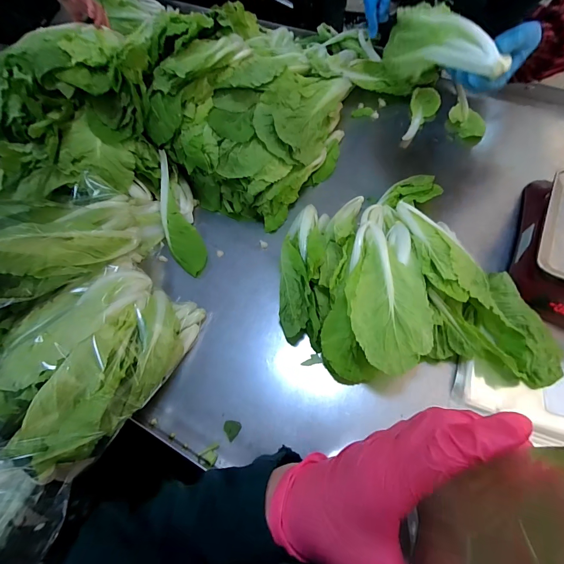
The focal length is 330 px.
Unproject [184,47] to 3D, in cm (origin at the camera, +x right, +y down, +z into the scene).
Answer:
(-21.1, -50.7, 70.6)

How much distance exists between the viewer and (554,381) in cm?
50.5

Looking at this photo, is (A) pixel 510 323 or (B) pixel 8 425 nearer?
(B) pixel 8 425

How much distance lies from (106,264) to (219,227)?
0.243 m

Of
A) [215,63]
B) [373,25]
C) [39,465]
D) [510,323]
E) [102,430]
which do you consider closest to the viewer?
[39,465]

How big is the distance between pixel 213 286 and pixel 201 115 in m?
0.372

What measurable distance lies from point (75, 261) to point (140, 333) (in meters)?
0.164

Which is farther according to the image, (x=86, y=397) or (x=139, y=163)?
(x=139, y=163)

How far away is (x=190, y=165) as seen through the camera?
71.9 cm

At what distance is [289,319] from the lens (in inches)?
22.57

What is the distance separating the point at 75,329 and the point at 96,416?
5.18 inches

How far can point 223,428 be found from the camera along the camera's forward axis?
53.1 cm

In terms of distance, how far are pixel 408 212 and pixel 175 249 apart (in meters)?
0.479

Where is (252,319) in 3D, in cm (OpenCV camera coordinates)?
(-5.7, 7.1, 61.7)

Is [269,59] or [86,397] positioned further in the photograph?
[269,59]

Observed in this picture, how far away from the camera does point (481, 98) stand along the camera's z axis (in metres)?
0.876

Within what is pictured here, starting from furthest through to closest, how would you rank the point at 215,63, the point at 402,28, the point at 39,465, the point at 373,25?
the point at 373,25, the point at 215,63, the point at 402,28, the point at 39,465

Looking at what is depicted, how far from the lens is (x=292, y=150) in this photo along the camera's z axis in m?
0.681

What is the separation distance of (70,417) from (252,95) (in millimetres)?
687

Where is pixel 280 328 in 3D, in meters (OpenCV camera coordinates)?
(-0.003, 0.085, 0.600)

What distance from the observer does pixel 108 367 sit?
484 mm

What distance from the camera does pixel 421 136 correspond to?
2.763 feet

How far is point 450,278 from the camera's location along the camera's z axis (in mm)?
538
